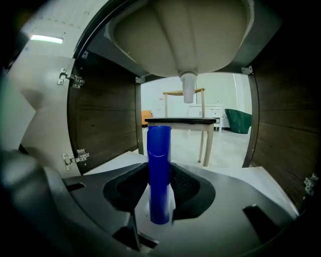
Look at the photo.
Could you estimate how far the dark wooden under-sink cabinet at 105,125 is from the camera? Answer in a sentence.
Measured from the camera, the dark wooden under-sink cabinet at 105,125 is 0.308 m away.
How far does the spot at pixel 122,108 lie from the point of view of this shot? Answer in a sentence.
Measured from the camera, the spot at pixel 122,108 is 0.393 m away.
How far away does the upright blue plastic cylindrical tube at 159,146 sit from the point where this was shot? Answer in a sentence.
From the lens, the upright blue plastic cylindrical tube at 159,146 is about 0.091 m away.
